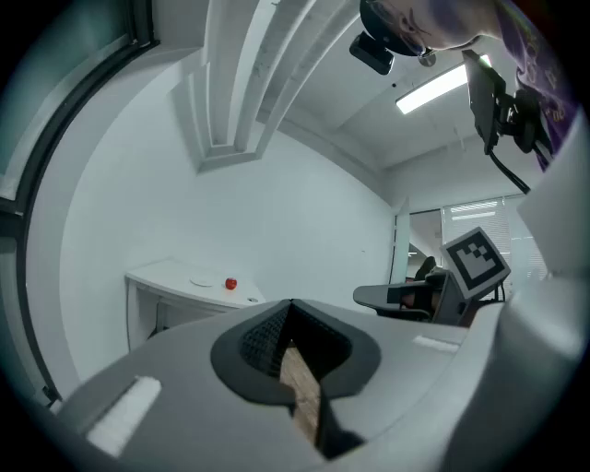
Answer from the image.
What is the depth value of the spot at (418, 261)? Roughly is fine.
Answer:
2.8 metres
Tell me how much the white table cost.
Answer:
I can't tell the table's price from a photo.
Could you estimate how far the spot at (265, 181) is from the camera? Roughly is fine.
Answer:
1.4 metres
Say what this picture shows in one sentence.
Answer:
A fisheye view from a gripper shows a white room with a small red object on a white table and part of a person wearing a cap at the upper right.
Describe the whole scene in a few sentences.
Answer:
A wide fisheye camera looks past a grey gripper with dark jaws into a bright room with white walls. A white table with a small red object on it stands against the wall, and a square black-and-white marker is visible on the right. A person in a cap and purple patterned clothing leans in at the upper right, near a lit ceiling light.
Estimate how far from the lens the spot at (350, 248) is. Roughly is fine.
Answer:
1.9 metres
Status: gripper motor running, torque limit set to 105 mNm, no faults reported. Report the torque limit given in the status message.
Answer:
The torque limit is 105 mNm.
